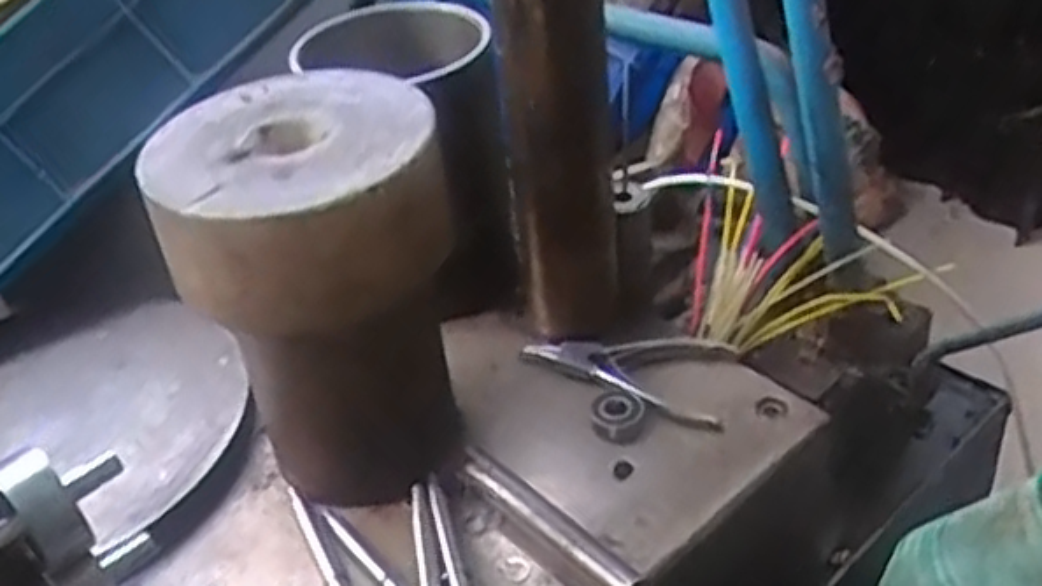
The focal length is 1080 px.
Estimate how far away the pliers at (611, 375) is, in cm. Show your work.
Edge pixels: (521, 352), (738, 354)
Physical size across the view: about 13.9 cm
Size in pixels = sqrt((738 - 521)^2 + (354 - 352)^2) = 217 px
Distance = focal length * physical size / size in pixels = 1080 * 13.9 / 217 = 69.2 cm
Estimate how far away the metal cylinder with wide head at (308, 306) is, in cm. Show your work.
Edge pixels: (319, 69), (319, 503)
Physical size across the view: about 24.1 cm
Size in pixels = 503 - 69 = 434 px
Distance = focal length * physical size / size in pixels = 1080 * 24.1 / 434 = 60.0 cm
